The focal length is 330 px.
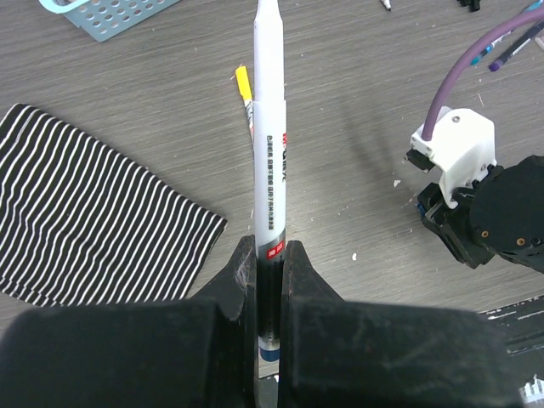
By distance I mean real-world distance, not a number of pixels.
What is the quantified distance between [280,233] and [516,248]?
6.37 inches

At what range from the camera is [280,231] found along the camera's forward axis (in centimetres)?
11.0

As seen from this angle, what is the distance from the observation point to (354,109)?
41.2 cm

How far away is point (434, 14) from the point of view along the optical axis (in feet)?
1.36

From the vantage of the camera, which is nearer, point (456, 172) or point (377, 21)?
point (456, 172)

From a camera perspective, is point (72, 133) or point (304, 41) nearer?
point (72, 133)

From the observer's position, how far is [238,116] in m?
0.41

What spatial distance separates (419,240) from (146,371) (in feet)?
1.42

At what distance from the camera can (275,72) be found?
91mm

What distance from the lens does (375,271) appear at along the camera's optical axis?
41.7cm

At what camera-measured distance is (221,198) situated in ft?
1.33

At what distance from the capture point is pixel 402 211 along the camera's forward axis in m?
0.42

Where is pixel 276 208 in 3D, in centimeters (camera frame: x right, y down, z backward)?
(0.1, 0.1, -10.6)

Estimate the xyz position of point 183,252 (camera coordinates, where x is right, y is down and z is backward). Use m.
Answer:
(-0.106, 0.056, -0.394)

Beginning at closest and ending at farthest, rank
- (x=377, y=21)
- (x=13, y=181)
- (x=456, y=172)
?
(x=456, y=172), (x=13, y=181), (x=377, y=21)

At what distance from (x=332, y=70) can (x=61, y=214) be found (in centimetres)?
36.8

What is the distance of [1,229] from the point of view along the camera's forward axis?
38.4 centimetres

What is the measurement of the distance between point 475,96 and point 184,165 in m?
0.38

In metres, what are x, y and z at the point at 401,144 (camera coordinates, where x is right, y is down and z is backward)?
(0.162, -0.077, -0.416)

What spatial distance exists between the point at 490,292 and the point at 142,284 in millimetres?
436

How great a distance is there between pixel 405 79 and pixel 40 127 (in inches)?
17.33

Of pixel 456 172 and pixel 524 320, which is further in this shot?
pixel 524 320

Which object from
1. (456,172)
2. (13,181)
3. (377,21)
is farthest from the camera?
(377,21)
